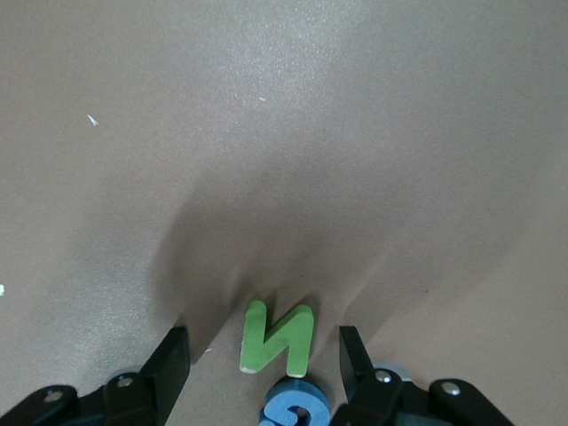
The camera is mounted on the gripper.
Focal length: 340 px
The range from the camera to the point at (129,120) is 13 centimetres.
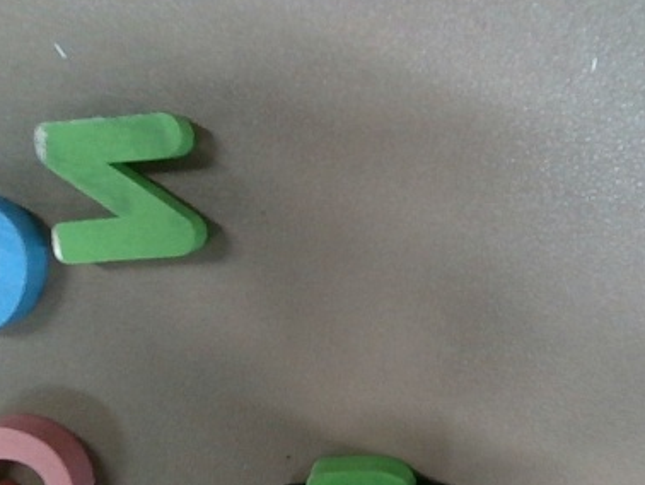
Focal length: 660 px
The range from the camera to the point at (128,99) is 15 centimetres.
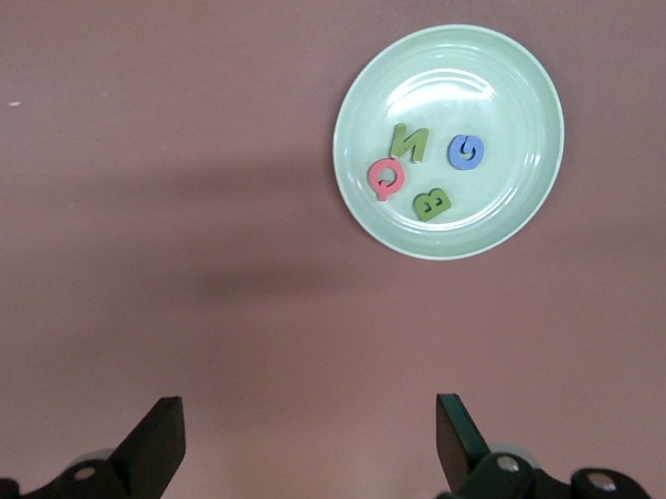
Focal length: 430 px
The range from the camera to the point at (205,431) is 48 centimetres.
